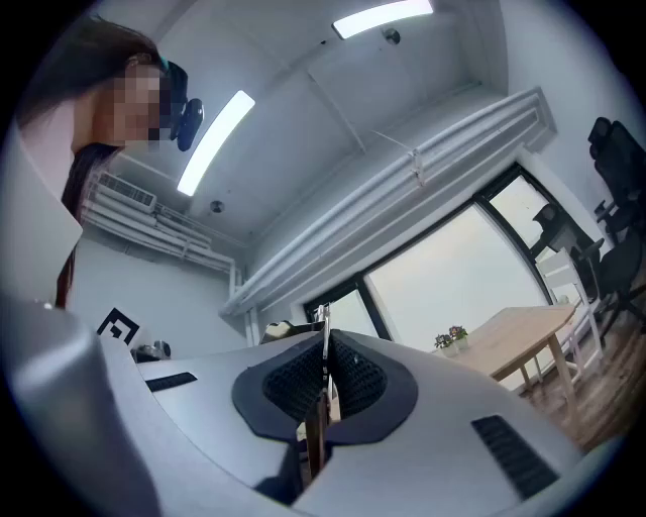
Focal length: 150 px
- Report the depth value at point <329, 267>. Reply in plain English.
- Point <329, 267> sits about 5.9 feet away.
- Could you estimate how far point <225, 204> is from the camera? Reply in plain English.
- About 7.0 feet from the camera.
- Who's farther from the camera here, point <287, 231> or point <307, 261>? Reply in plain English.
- Point <287, 231>, it's more distant.
